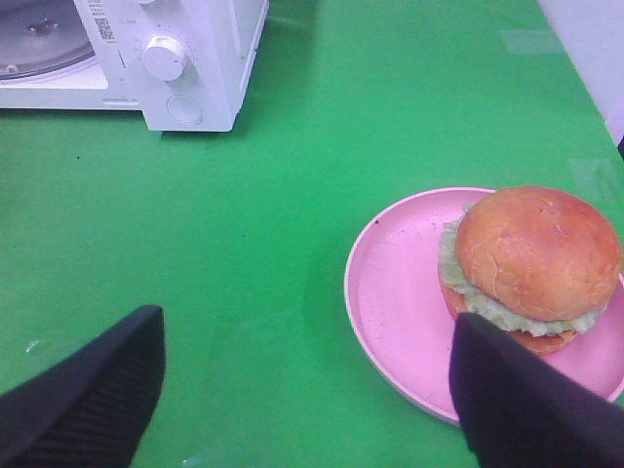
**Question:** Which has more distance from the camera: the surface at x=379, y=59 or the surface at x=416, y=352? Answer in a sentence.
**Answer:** The surface at x=379, y=59 is deeper.

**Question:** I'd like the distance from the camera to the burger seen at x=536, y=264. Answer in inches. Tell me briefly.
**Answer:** 12.0 inches or so.

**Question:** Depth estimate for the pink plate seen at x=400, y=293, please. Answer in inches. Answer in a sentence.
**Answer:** It's about 15.7 inches away.

